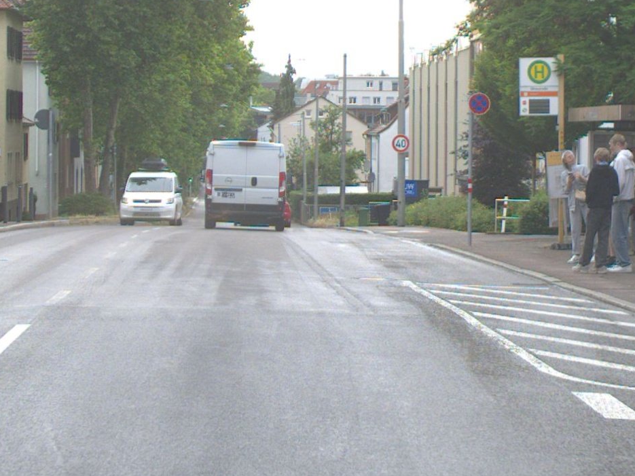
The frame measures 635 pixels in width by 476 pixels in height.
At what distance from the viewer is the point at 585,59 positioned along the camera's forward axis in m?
43.1

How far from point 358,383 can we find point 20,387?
2303 mm

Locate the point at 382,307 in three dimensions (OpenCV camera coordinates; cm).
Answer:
(67, 72, 2412)

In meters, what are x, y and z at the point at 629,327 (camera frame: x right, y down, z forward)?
(3.01, 0.86, 22.58)

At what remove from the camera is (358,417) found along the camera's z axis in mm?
13416

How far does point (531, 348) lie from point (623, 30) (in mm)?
27066

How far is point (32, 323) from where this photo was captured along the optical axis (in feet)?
65.1

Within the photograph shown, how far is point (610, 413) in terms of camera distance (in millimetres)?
14554

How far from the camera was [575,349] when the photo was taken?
1967 centimetres

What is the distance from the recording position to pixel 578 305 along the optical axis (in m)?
26.5

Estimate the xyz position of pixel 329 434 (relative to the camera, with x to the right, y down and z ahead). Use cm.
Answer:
(6, 107, 1281)

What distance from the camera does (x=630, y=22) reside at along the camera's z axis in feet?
149

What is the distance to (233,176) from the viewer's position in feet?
189

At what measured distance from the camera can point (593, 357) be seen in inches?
740
